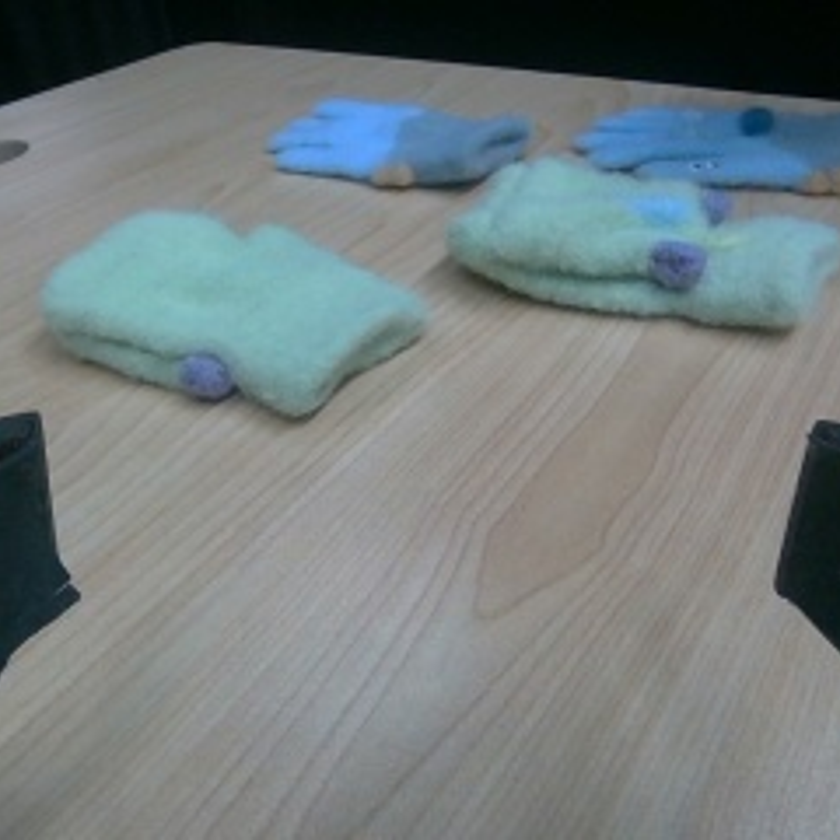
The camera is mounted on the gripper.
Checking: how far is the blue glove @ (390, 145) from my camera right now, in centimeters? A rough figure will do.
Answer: The z-distance from the camera to the blue glove @ (390, 145) is 35 centimeters.
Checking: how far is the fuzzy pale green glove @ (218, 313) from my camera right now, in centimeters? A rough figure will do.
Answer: The z-distance from the camera to the fuzzy pale green glove @ (218, 313) is 23 centimeters.
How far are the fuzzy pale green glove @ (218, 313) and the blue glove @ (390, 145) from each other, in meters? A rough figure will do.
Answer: The real-world distance between the fuzzy pale green glove @ (218, 313) and the blue glove @ (390, 145) is approximately 0.17 meters.
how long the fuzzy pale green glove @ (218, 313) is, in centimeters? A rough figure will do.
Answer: The longest visible dimension of the fuzzy pale green glove @ (218, 313) is 11 centimeters.
